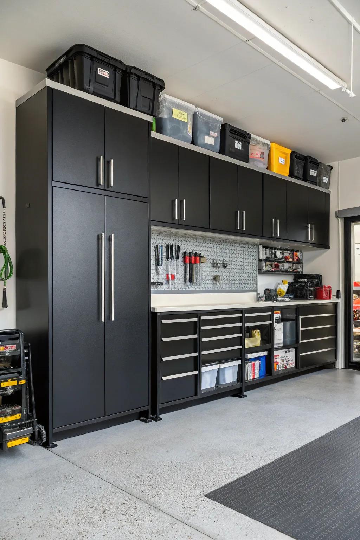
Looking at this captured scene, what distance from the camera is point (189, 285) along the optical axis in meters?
4.48

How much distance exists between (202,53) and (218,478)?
3.05 meters

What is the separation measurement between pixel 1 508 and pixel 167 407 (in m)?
1.76

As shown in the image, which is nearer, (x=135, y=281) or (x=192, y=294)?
(x=135, y=281)

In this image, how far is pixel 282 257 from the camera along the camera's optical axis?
5758 millimetres

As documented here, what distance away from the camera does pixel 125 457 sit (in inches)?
103

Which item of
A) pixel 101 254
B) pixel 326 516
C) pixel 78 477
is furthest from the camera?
pixel 101 254

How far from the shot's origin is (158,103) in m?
3.66

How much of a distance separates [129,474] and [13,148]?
2.53m

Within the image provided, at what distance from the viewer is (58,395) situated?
9.37ft

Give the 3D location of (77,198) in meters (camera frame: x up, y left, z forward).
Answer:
(0.52, 0.75, 3.00)

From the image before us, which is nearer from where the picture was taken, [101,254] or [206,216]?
[101,254]

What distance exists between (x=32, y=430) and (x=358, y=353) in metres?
4.64

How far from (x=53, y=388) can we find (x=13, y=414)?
11.7 inches

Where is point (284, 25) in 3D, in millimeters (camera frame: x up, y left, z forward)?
(1757, -750, 2969)

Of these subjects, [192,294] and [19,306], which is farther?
[192,294]

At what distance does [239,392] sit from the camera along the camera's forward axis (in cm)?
421

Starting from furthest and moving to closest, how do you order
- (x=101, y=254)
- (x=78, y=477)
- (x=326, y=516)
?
(x=101, y=254), (x=78, y=477), (x=326, y=516)

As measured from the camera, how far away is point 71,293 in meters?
2.95

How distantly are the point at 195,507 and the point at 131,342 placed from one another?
4.77 feet

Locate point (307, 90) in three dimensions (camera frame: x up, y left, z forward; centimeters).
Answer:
(167, -119, 384)

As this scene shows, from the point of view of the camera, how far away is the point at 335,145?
529cm

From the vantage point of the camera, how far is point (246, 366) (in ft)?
14.0
